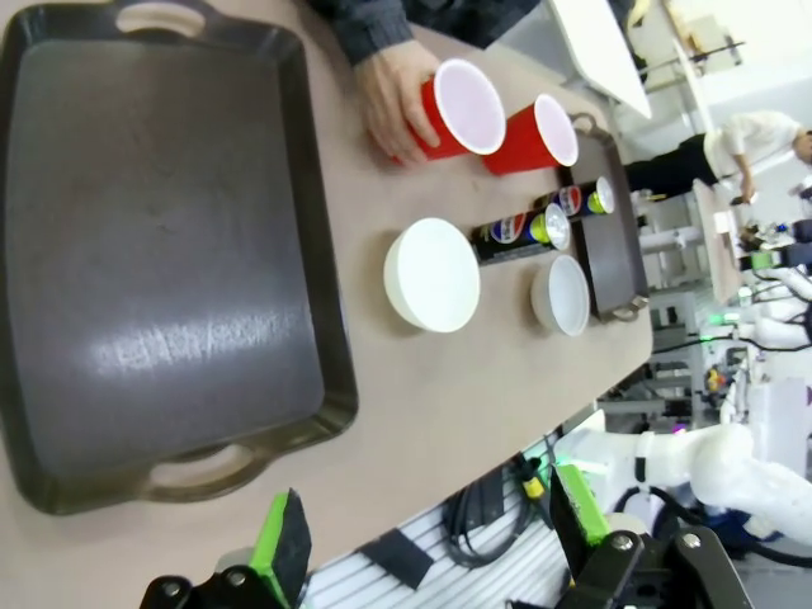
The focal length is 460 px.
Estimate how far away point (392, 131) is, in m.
0.433
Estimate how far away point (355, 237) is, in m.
0.446
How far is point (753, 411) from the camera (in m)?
1.881
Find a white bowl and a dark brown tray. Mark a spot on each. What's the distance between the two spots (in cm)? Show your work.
White bowl: at (429, 269), depth ≈ 44.2 cm
Dark brown tray: at (173, 322), depth ≈ 31.6 cm
Difference in the image plane ≈ 20.4 cm
Depth difference = 44.2 − 31.6 = 12.6 cm
Distance = √(difference in the image plane² + depth difference²) = √(20.4² + 12.6²) = 24.0 cm
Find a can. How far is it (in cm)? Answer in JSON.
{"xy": [530, 234], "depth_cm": 48.8}
